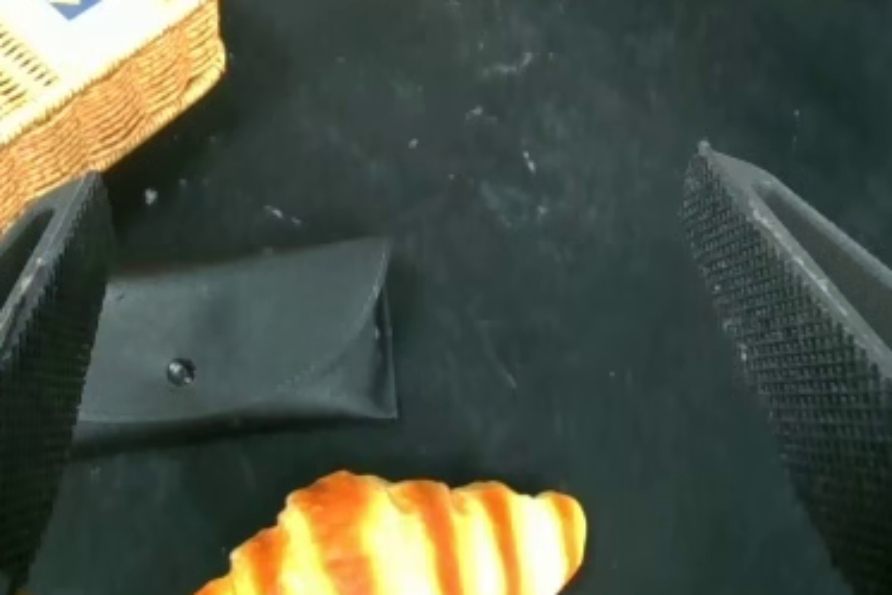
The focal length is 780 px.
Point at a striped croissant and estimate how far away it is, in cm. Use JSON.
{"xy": [383, 557], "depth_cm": 24.2}
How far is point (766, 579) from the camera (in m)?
0.294
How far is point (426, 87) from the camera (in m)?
0.388
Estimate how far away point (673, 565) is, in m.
0.293
